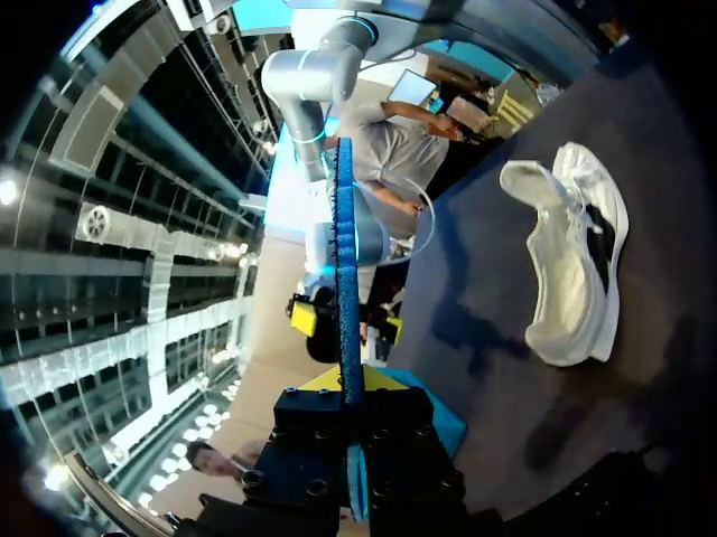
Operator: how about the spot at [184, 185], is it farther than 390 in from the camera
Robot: nope
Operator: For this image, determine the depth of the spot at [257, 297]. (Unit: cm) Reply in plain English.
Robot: The spot at [257, 297] has a depth from the camera of 238.9 cm.
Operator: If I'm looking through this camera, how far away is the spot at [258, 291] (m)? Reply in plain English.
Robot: The spot at [258, 291] has a depth from the camera of 2.380 m.
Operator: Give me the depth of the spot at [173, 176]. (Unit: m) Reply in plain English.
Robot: The spot at [173, 176] appears at a camera distance of 3.574 m.
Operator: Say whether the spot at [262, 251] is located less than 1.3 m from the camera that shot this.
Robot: nope
